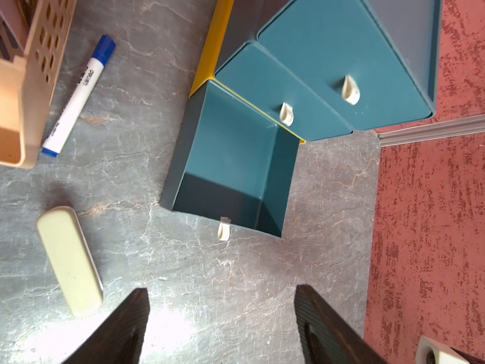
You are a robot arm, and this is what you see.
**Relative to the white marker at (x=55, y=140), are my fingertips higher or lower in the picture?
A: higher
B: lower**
B

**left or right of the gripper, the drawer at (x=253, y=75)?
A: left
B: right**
B

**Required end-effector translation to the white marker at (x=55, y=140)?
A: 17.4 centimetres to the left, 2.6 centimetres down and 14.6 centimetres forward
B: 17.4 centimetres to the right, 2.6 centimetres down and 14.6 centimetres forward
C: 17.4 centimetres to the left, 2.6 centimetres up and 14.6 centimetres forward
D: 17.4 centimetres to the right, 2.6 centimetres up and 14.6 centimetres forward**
C

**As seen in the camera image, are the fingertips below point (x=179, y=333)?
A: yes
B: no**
B

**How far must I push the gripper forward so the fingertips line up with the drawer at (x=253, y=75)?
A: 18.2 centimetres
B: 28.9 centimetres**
A

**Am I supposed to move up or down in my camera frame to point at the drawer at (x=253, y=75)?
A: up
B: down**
A

